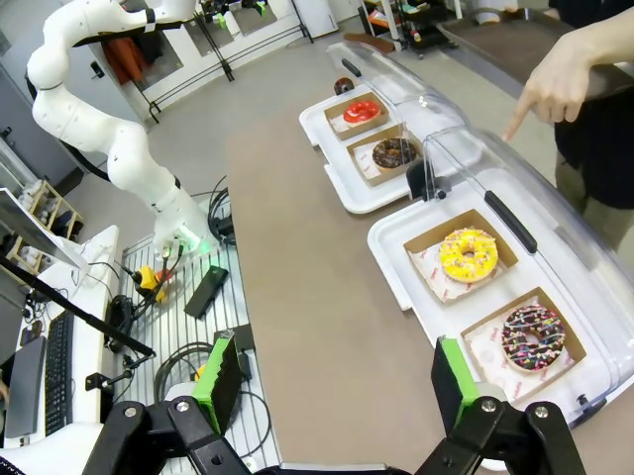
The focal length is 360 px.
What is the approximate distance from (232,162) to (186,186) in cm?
176.0

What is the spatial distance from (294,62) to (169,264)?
3006mm

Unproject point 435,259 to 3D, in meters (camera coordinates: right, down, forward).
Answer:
(0.194, 0.025, 0.575)

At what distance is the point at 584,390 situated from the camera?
349mm

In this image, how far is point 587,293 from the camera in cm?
42.8

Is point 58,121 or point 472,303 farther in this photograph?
point 58,121

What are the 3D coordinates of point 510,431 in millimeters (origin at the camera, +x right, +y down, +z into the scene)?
(53, 52, 80)

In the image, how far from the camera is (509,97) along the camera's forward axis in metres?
2.049

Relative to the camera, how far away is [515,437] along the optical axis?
79mm

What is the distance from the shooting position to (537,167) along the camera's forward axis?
5.481 feet

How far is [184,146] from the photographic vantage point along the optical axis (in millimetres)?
3009

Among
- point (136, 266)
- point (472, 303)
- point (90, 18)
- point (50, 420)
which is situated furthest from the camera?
point (136, 266)

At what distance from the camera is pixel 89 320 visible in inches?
23.49

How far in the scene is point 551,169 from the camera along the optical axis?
163.4 cm

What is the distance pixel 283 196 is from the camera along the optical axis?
0.812m

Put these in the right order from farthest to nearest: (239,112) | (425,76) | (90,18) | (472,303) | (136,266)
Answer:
1. (239,112)
2. (425,76)
3. (136,266)
4. (90,18)
5. (472,303)

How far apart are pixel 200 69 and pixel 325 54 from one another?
1542mm

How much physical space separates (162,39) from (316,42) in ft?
5.670

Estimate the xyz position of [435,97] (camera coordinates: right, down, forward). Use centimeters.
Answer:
(21.0, -26.4, 58.5)

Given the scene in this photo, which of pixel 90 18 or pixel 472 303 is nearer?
pixel 472 303

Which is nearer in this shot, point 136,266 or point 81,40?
point 81,40

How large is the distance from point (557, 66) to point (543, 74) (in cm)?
2.2

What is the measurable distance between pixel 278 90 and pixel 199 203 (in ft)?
7.261
